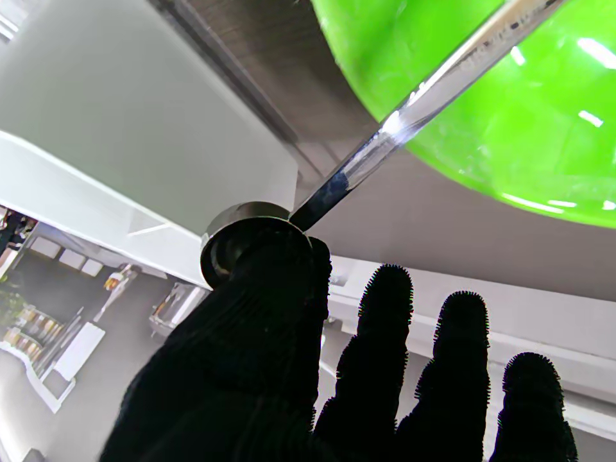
As for point (438, 273) and point (133, 219), the farther away is point (438, 273).
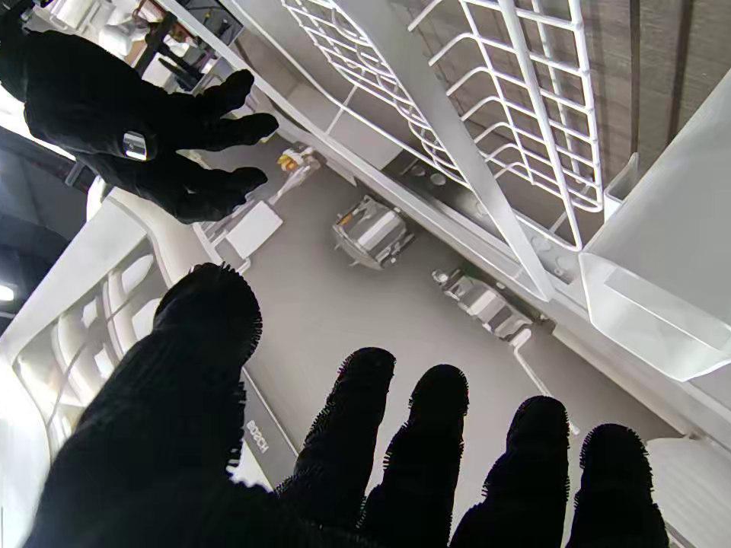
As for point (557, 169) and point (665, 457), the farther away is point (665, 457).
